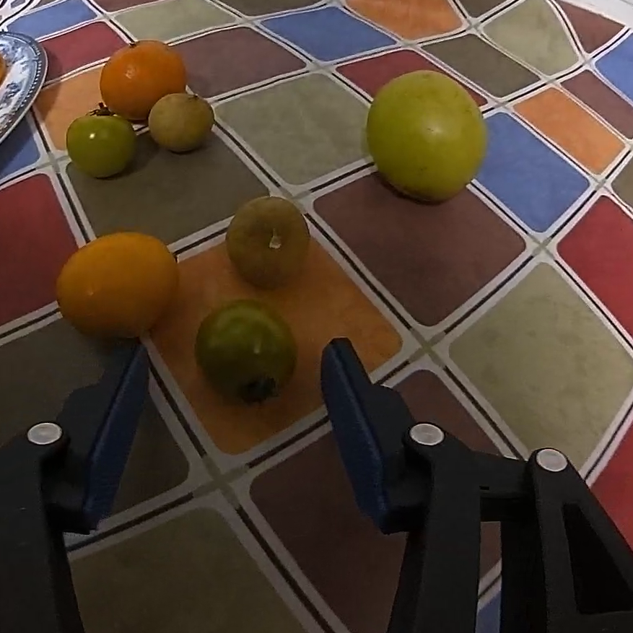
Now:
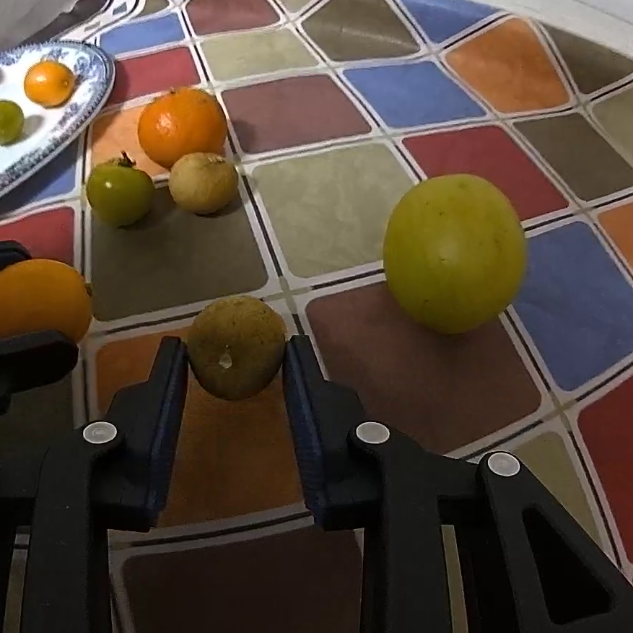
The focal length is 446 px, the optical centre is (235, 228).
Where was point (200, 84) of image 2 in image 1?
hidden
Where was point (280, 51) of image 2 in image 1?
[195, 14]
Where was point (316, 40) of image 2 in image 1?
[225, 0]
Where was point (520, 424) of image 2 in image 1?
[517, 263]
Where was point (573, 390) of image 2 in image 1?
[545, 231]
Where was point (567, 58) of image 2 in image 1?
out of view
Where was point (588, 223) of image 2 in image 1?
[507, 112]
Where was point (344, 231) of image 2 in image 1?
[317, 143]
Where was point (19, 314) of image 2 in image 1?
moved
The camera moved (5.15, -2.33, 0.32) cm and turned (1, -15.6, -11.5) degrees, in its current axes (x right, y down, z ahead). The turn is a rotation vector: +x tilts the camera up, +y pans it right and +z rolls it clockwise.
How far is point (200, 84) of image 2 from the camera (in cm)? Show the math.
Match in image 1: hidden, so can't triangulate
Estimated depth: about 26.7 cm
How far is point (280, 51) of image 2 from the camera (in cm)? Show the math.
Match in image 1: (195, 14)
Lens distortion: too large to triangulate
Estimated depth: about 28.7 cm
